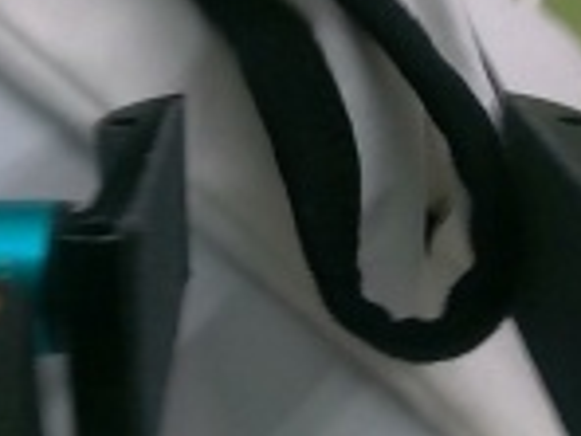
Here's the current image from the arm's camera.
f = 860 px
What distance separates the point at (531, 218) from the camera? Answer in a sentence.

The depth is 98 mm.

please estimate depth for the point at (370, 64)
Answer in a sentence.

Its depth is about 110 mm.

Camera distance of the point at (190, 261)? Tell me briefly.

About 116 mm from the camera.

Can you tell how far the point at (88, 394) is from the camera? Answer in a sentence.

I'd say 77 mm.

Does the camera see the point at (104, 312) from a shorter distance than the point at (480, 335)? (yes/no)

yes

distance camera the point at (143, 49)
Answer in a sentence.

It's roughly 108 mm from the lens.

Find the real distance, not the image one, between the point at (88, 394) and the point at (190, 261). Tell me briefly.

Best guess: 41 mm.

